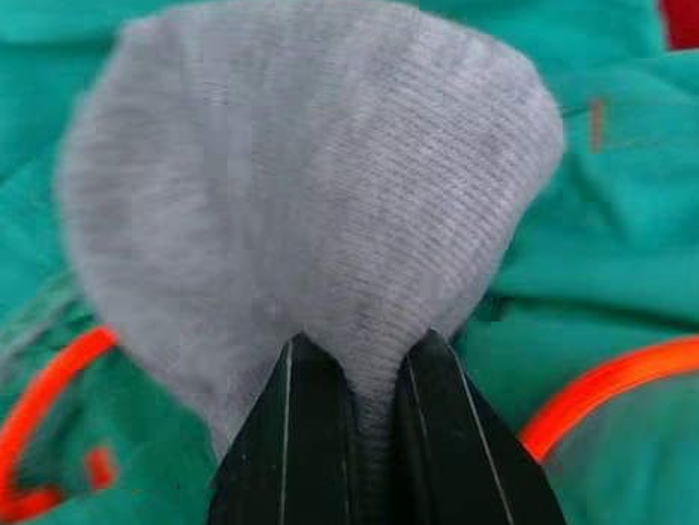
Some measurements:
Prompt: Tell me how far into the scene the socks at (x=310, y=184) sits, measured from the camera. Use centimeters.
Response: Looks like 7.5 centimeters.

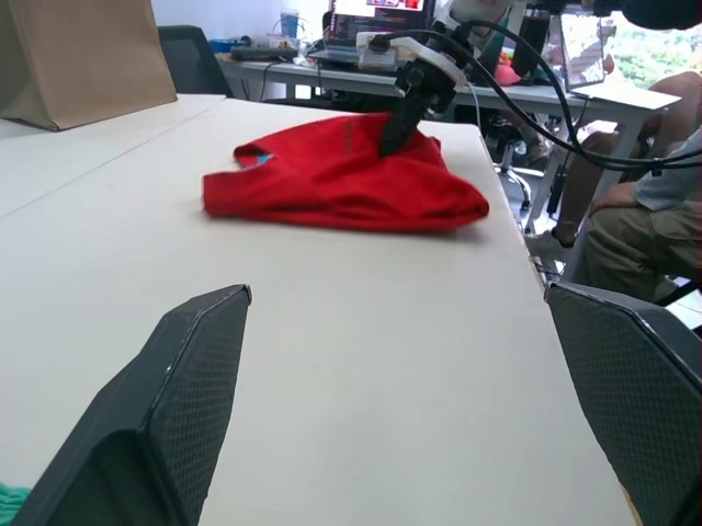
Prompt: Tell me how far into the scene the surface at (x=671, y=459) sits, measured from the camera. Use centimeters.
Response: Looks like 6.3 centimeters.

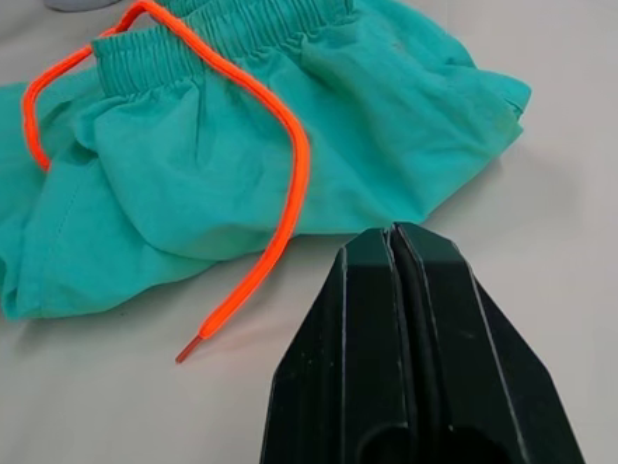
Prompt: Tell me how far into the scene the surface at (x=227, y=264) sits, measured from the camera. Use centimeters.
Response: Looks like 21.0 centimeters.

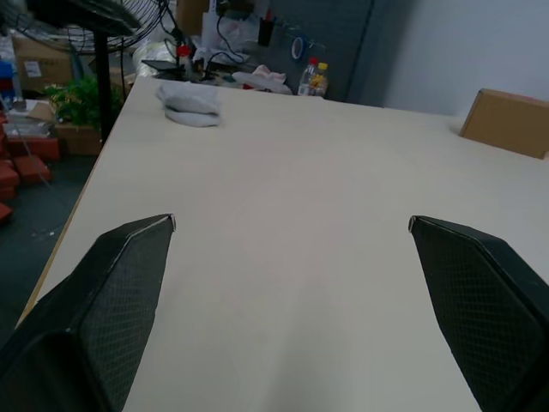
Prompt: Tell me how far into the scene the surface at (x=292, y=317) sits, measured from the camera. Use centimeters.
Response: Looks like 17.8 centimeters.

